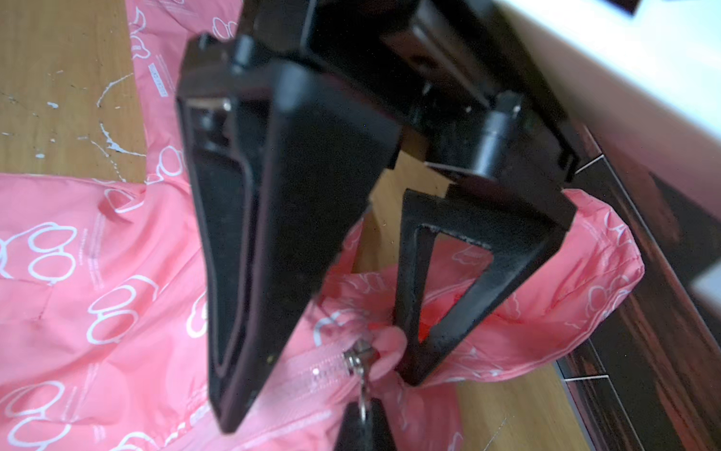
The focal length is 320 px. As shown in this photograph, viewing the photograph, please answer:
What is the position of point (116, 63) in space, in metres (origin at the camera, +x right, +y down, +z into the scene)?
(-0.229, -0.142, 0.297)

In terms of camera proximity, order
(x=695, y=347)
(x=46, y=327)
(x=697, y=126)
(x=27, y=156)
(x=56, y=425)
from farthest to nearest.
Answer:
(x=695, y=347) → (x=27, y=156) → (x=46, y=327) → (x=56, y=425) → (x=697, y=126)

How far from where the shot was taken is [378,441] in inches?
2.98

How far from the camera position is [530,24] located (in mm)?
67

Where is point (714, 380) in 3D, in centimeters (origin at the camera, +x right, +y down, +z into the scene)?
(34.6, 14.3, 32.5)

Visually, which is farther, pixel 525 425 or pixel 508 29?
pixel 525 425

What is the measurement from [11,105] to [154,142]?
100mm

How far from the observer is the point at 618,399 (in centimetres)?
38.9

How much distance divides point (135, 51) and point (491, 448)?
0.51 meters

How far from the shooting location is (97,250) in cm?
20.6

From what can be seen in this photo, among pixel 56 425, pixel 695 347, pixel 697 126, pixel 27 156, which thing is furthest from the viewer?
pixel 695 347

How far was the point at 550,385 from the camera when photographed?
16.39 inches

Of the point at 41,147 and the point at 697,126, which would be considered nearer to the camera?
the point at 697,126

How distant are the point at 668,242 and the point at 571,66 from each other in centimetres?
39.7

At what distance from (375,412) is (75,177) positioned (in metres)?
0.27

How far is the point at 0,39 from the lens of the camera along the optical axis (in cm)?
25.5

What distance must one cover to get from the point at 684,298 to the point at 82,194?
55.1 cm

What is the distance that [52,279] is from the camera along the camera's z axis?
0.19 m

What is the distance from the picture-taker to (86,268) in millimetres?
199

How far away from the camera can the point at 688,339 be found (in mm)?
339

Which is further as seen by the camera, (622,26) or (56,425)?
(56,425)

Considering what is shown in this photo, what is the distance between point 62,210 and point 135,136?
0.09 metres

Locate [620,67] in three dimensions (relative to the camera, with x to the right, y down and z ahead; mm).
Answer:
(51, -29, 66)
